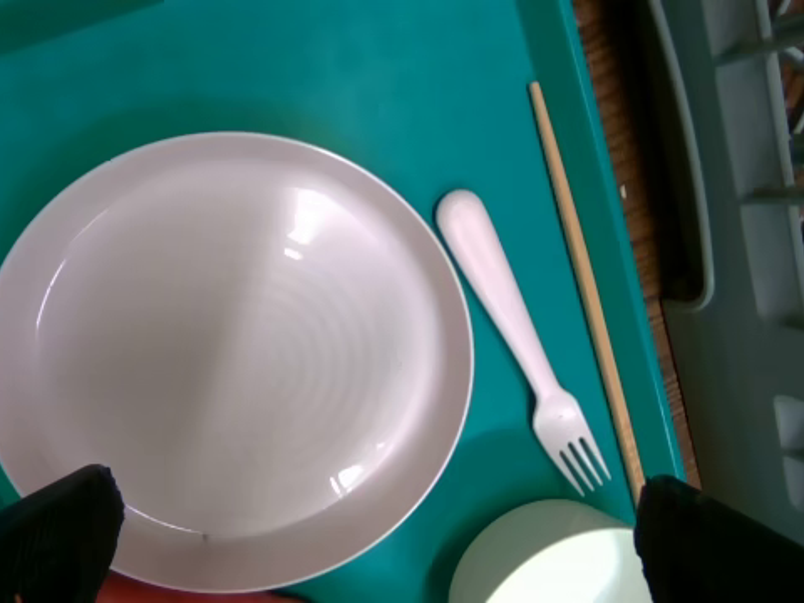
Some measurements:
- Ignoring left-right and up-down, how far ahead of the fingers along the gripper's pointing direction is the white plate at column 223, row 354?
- Roughly 122 mm.
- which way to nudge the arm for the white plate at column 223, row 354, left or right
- From what I can see, left.
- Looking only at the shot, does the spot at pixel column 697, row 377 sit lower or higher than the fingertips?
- In the shot, the spot at pixel column 697, row 377 appears higher than the fingertips.
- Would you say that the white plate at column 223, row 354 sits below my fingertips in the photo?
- No.
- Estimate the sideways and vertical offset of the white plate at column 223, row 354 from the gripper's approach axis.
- Go 64 mm to the left and 46 mm down.
